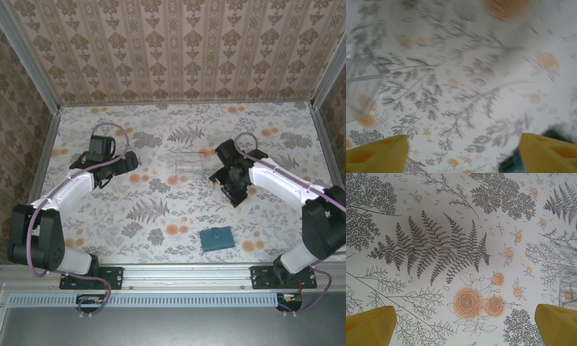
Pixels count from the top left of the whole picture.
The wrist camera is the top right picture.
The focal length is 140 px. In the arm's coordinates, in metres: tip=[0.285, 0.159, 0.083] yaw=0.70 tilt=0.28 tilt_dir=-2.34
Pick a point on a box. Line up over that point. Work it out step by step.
Box: at (360, 90)
Spot straight below the gripper: (480, 90)
Offset right in the image ≈ -0.167 m
Offset up in the image ≈ -0.017 m
Image right, in the arm's axes = (cos(yaw), sin(yaw)) = (cos(0.70), sin(0.70)) = (0.765, 0.644)
Image up, in the arm's axes = (-sin(yaw), cos(yaw)) = (-0.644, 0.765)
Move = offset right * image right + offset up * image up = -0.167 * (0.765, 0.644) + (-0.017) * (-0.644, 0.765) = (-0.117, -0.121) m
New position = tip + move = (0.285, 0.159) + (-0.117, -0.121) = (0.168, 0.038) m
Length of the move = sqrt((-0.117)^2 + (-0.121)^2) = 0.168 m
Lined up before the move (within 0.02 m)? 0.168 >= 0.02, so no
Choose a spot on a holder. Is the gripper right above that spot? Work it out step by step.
Holder: at (515, 165)
Spot straight below the gripper: (480, 90)
Offset right in the image ≈ 0.051 m
Offset up in the image ≈ -0.102 m
Image right, in the arm's axes = (cos(yaw), sin(yaw)) = (cos(0.70), sin(0.70)) = (0.765, 0.644)
Image up, in the arm's axes = (-sin(yaw), cos(yaw)) = (-0.644, 0.765)
Move = offset right * image right + offset up * image up = 0.051 * (0.765, 0.644) + (-0.102) * (-0.644, 0.765) = (0.105, -0.045) m
New position = tip + move = (0.285, 0.159) + (0.105, -0.045) = (0.390, 0.114) m
Length of the move = sqrt(0.105^2 + (-0.045)^2) = 0.114 m
Lined up (within 0.02 m)? 0.114 >= 0.02, so no
